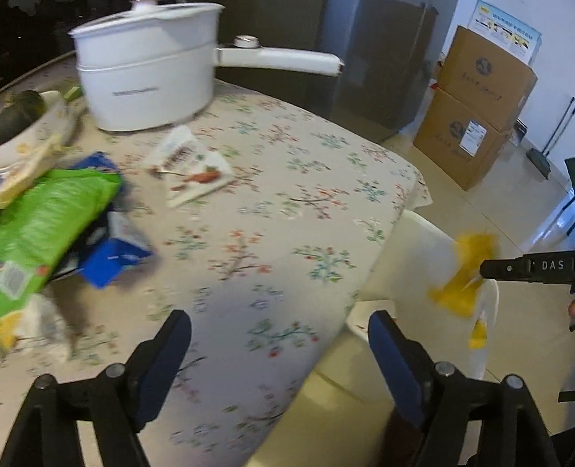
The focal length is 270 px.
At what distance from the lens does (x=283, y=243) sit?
25.6cm

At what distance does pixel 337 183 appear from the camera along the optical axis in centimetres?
32.4

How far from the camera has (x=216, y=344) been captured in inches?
7.41

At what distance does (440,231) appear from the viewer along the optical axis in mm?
376

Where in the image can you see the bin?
[415,248]

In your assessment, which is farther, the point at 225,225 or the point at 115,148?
the point at 115,148

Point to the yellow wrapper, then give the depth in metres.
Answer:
[466, 275], 0.246 metres

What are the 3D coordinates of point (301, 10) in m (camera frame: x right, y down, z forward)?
(0.034, -0.463, 0.425)

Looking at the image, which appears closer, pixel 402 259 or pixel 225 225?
pixel 225 225

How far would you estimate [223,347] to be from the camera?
188mm

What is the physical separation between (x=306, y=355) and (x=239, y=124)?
0.33m

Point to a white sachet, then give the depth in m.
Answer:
(191, 164), 0.279 m

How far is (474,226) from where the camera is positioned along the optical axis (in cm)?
82.8

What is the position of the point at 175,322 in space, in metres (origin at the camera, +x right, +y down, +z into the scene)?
(-0.043, 0.034, 0.095)

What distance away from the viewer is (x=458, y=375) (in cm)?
6.3

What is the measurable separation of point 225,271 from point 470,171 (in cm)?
108.2

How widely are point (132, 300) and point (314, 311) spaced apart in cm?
15.3

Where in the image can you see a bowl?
(29, 133)

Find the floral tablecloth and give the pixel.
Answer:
(273, 213)

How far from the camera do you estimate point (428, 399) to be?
6.0 cm

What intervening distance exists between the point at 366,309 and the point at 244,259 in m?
0.34

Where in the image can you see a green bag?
(42, 235)

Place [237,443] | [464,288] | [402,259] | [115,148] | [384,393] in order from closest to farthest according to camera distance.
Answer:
1. [237,443]
2. [464,288]
3. [115,148]
4. [384,393]
5. [402,259]
